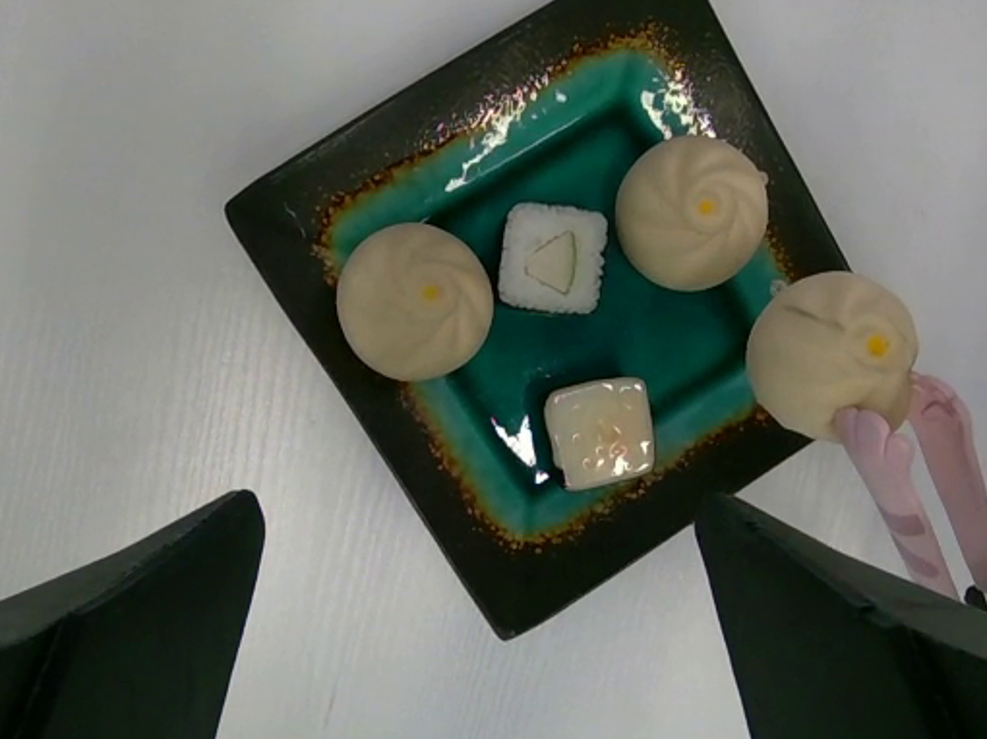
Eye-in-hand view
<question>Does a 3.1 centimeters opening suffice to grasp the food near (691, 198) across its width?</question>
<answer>no</answer>
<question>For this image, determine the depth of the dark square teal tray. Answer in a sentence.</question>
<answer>From the viewpoint of this photo, the dark square teal tray is 30.0 centimeters away.</answer>
